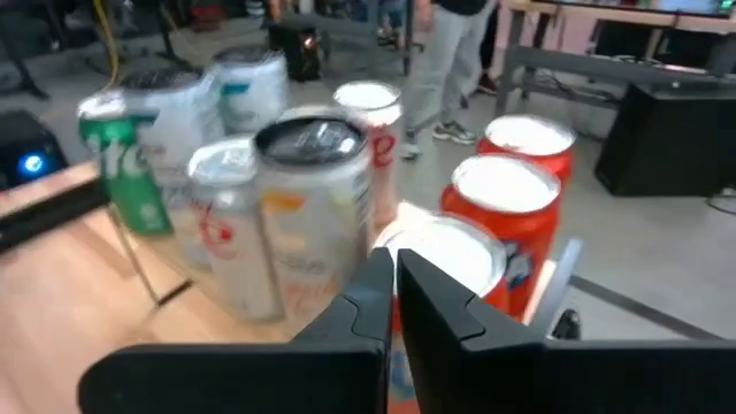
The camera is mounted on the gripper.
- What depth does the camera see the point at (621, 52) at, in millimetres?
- It's about 3502 millimetres away.
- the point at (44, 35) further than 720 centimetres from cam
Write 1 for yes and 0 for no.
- 0
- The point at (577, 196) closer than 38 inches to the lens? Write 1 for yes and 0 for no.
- 0
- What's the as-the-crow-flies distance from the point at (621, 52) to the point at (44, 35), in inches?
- My estimate is 219.7 inches.
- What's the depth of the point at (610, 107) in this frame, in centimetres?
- Looks like 246.8 centimetres.
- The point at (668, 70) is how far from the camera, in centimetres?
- Approximately 206.8 centimetres.
